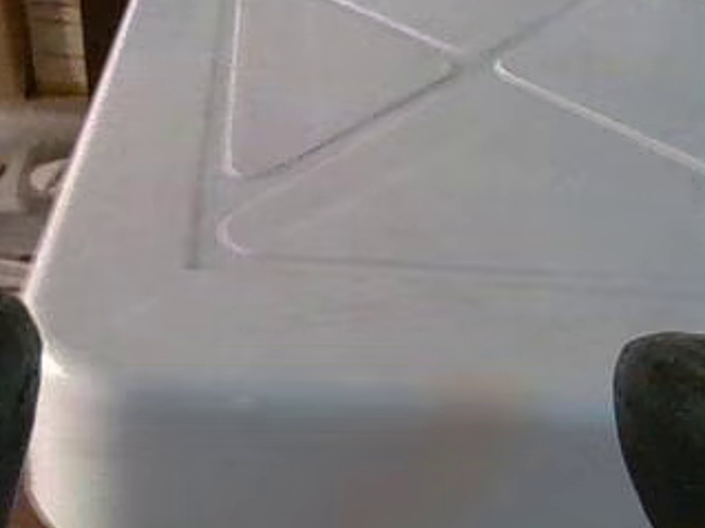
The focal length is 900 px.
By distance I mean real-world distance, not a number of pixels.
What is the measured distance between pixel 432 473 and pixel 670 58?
0.16 metres

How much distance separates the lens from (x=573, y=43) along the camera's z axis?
0.822 feet

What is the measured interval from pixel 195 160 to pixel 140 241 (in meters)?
0.03

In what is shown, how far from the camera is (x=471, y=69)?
231 mm

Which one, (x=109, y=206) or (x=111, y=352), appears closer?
(x=111, y=352)

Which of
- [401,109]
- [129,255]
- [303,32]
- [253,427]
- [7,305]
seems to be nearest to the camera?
[7,305]

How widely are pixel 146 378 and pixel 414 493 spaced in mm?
44

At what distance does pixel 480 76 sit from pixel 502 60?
0.49 inches

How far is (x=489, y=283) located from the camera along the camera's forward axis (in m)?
0.16

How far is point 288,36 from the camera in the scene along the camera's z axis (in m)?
0.24

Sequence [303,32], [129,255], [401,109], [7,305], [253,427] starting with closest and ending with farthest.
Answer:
[7,305] < [253,427] < [129,255] < [401,109] < [303,32]

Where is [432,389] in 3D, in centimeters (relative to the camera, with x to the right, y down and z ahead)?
(1.2, 1.9, 13.5)

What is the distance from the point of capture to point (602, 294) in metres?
0.16

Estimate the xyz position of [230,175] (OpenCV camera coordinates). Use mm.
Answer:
(-25, -18, 179)

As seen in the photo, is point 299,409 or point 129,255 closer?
point 299,409

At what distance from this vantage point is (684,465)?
90 millimetres

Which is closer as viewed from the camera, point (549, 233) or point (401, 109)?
point (549, 233)

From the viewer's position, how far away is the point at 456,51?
9.42 inches

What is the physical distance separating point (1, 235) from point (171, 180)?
796 millimetres

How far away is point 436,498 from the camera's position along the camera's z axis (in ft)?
0.45

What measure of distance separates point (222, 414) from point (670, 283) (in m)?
0.09

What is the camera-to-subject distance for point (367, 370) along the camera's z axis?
13.7cm

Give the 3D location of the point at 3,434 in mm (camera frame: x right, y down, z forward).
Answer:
(-34, 17, 85)
